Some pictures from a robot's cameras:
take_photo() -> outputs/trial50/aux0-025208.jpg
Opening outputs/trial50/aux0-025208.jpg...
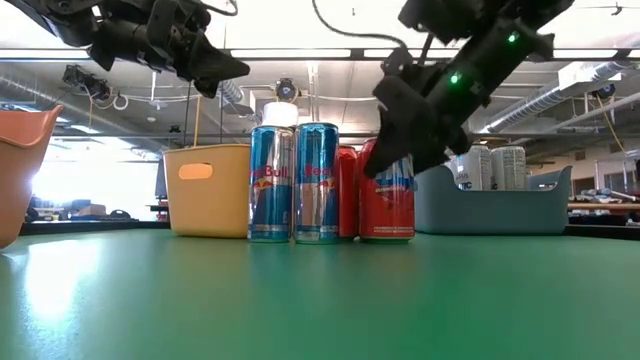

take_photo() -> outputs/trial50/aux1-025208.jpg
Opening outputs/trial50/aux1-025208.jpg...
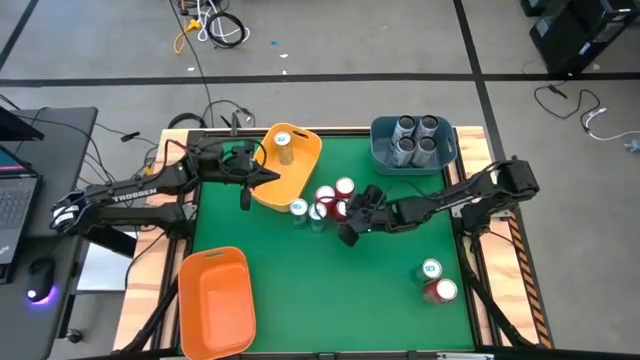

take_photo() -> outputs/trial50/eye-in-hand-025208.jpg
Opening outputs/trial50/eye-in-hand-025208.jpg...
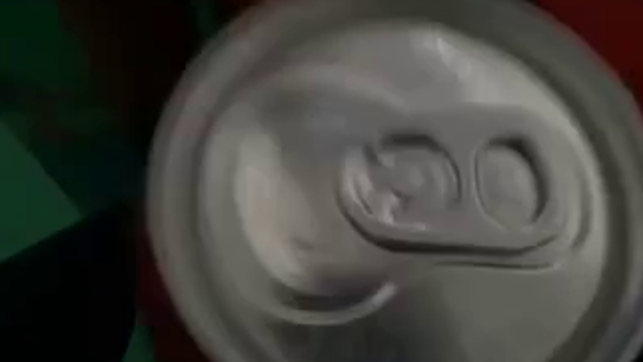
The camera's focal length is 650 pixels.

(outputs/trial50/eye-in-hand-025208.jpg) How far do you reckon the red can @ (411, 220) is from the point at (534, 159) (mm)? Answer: 16 mm
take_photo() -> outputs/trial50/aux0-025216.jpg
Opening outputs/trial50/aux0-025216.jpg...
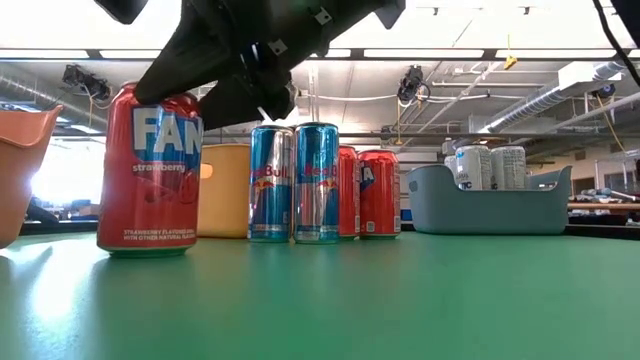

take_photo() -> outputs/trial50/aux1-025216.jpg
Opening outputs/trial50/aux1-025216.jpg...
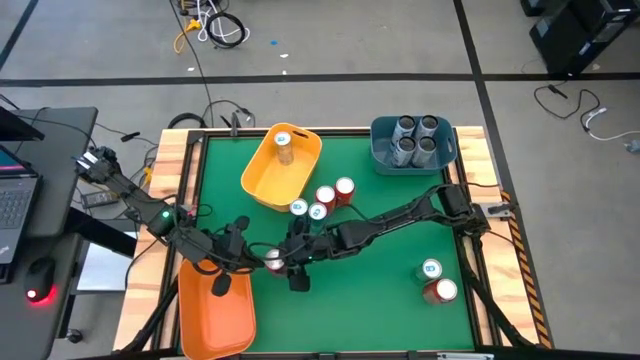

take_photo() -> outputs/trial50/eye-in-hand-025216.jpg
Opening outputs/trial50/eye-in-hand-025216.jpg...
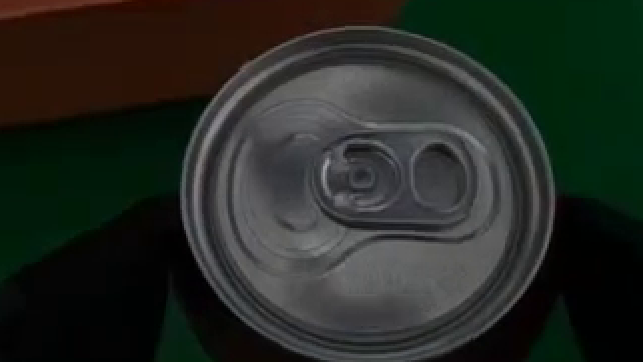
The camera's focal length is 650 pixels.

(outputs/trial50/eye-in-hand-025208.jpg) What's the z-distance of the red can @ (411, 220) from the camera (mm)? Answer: Estimated at 72 mm.
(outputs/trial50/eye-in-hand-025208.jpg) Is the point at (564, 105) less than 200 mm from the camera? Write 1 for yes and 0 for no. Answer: 1
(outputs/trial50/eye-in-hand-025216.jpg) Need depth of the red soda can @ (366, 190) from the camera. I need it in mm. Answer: Looks like 99 mm.
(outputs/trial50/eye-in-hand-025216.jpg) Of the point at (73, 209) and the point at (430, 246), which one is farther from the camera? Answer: The point at (73, 209) lies farther out.
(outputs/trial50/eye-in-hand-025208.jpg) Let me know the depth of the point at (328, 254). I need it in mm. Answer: The camera is 71 mm from the point at (328, 254).
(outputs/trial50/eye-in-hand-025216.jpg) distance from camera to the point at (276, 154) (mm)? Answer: Maybe 101 mm.
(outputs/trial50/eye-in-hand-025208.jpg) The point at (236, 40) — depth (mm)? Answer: About 77 mm from the camera.
